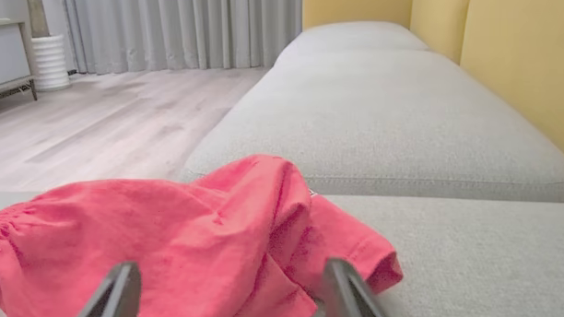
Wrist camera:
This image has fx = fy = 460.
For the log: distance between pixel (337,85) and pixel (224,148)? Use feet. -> 1.2
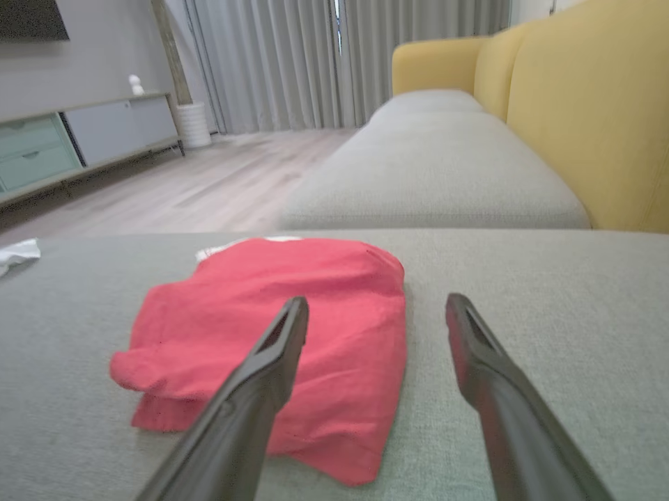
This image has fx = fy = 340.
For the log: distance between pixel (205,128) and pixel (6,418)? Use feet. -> 11.3
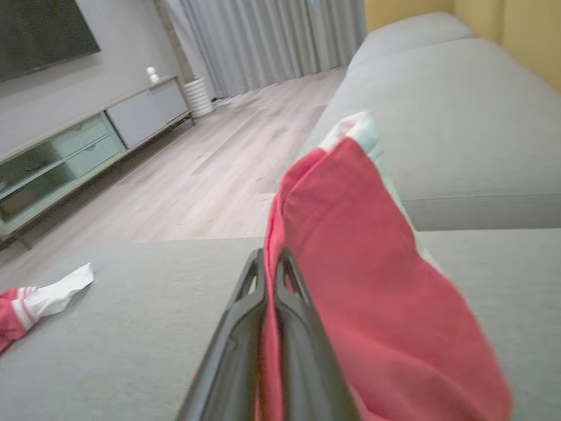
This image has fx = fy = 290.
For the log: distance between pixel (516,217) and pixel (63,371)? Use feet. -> 1.9
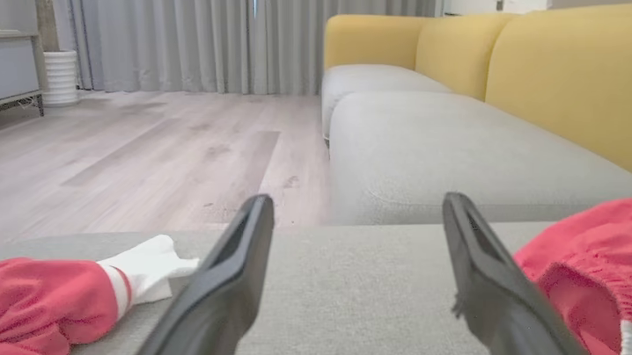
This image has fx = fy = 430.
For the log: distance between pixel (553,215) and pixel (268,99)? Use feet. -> 9.9
